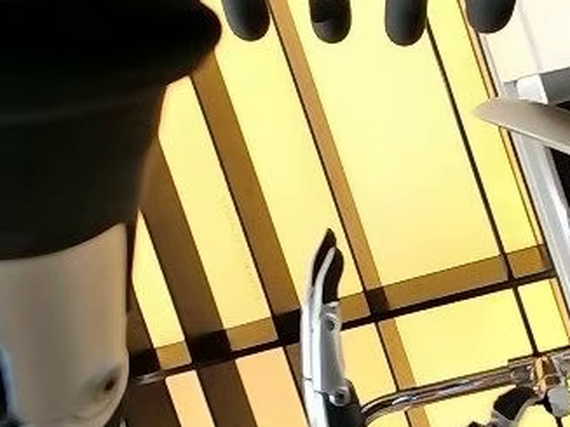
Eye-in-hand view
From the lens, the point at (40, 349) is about 77 mm away.
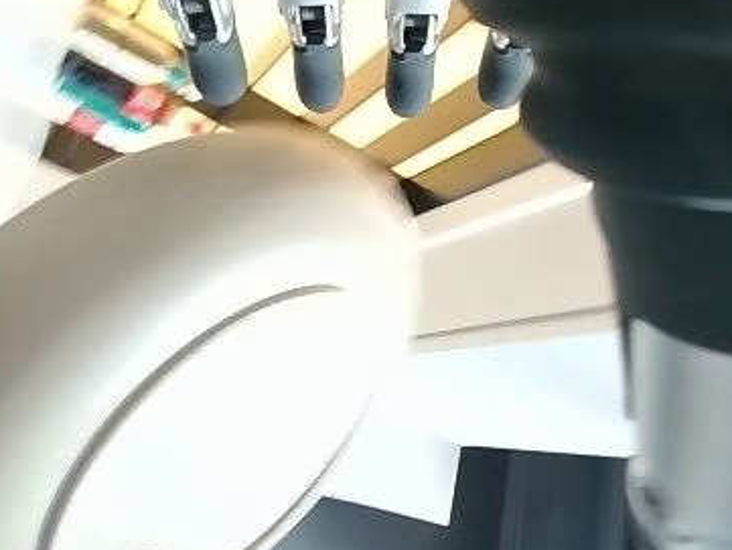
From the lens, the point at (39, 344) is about 177 mm away.
